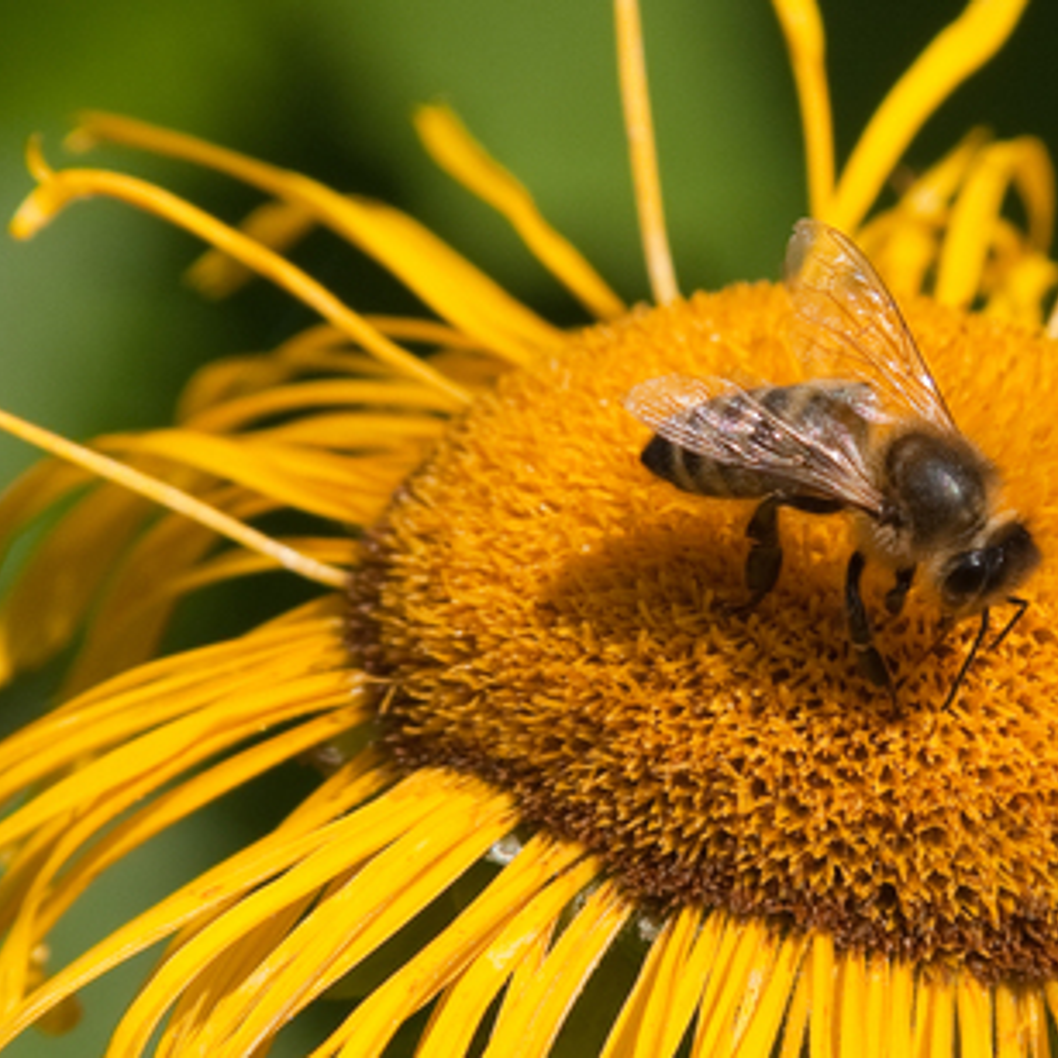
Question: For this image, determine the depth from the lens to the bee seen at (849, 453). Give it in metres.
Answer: 0.094 m.

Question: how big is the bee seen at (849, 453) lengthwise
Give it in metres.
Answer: 0.013 m.

